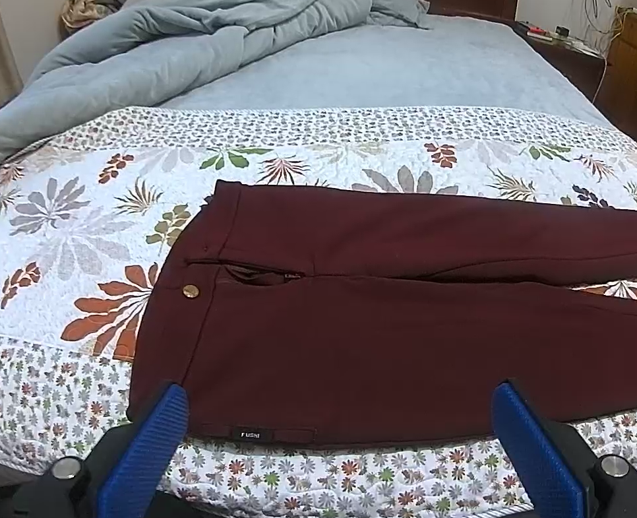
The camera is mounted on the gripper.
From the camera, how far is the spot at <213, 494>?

0.308m

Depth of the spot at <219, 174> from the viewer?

0.665m

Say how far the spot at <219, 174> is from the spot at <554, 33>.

2.014m

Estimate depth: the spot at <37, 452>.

0.319m

